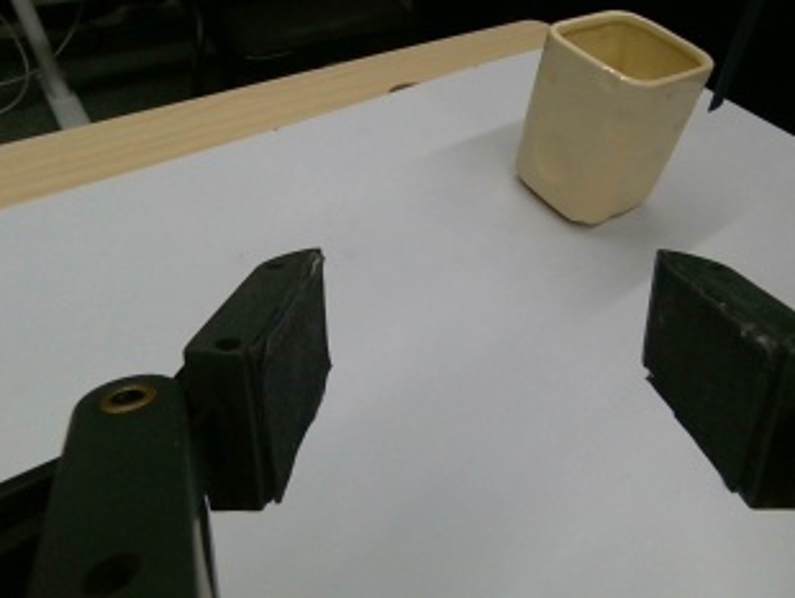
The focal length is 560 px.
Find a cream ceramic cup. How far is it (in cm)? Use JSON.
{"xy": [627, 50], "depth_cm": 36.6}
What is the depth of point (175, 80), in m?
1.619
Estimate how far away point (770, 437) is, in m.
0.075
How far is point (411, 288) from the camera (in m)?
0.327
